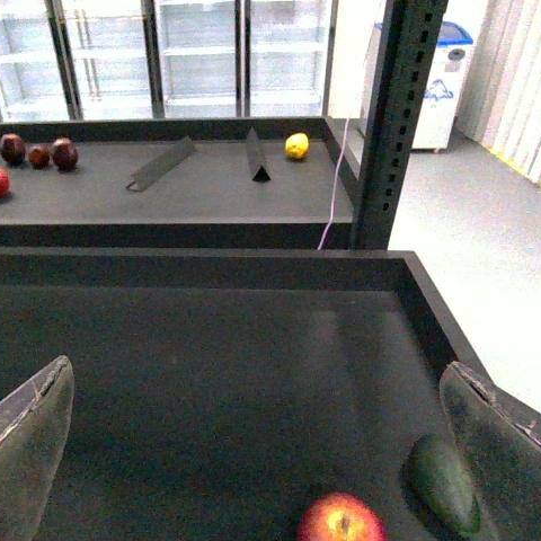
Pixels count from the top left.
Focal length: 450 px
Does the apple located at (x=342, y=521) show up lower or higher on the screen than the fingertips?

Lower.

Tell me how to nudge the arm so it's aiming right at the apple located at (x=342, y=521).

Right: 4 inches and down: 13 inches.

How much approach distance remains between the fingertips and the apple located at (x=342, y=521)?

7 inches.

